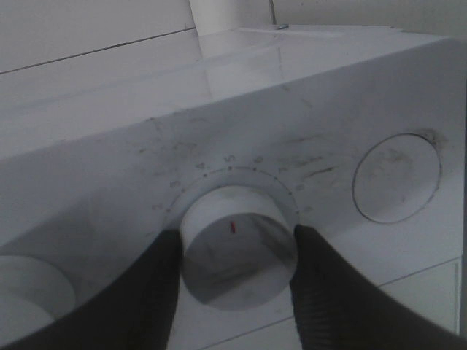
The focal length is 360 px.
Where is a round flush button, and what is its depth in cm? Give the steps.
Pixel: (398, 179)
Opposite edges: (356, 206), (436, 151)
Size in pixels = √((436 − 356)² + (206 − 151)²) = 97 px
Real size ≈ 3.6 cm
Depth = focal length × real size ÷ size in pixels = 360 × 3.6 ÷ 97 = 13.4 cm
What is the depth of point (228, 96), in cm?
11.6
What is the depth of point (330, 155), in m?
0.127
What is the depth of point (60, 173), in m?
0.110
